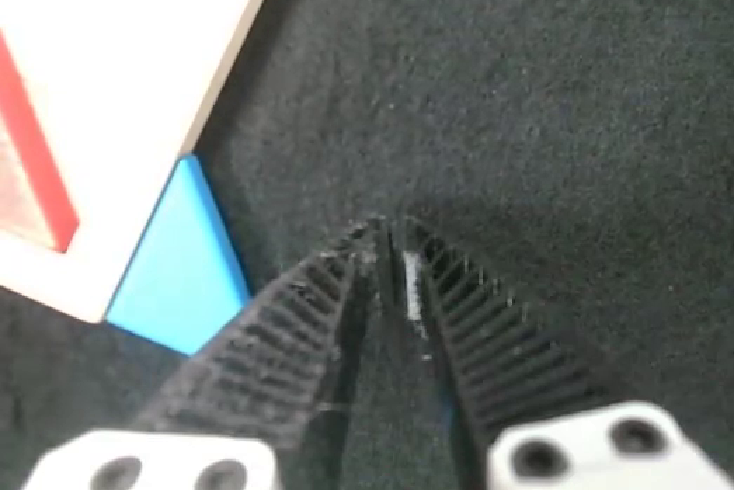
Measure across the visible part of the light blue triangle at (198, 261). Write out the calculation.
Real size: about 2.1 cm
Edges: (144, 235), (245, 283)
Size in the image = sqrt((245 - 144)^2 + (283 - 235)^2) = 112 px
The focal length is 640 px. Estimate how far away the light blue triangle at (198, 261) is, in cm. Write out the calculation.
Depth = focal length * real size / size in the image = 640 * 2.1 / 112 = 12.0 cm
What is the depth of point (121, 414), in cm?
13.2
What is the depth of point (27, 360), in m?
0.129
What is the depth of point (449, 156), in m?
0.132
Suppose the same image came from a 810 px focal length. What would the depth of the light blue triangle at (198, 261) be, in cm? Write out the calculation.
Depth = focal length * real size / size in the image = 810 * 2.1 / 112 = 15.2 cm
